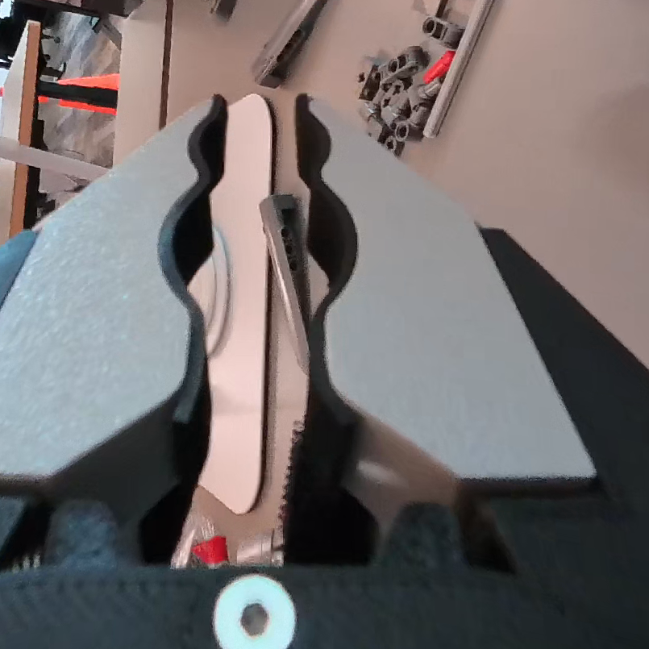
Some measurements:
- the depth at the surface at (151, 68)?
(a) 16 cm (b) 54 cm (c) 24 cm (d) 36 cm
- (b) 54 cm
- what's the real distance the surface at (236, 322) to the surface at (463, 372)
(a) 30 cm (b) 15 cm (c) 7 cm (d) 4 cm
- (a) 30 cm
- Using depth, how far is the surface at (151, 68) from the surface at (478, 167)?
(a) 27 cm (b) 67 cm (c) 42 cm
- (c) 42 cm
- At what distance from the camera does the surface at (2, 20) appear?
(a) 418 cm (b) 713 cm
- (a) 418 cm
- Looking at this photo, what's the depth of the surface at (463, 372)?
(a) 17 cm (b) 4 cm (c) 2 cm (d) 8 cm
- (d) 8 cm
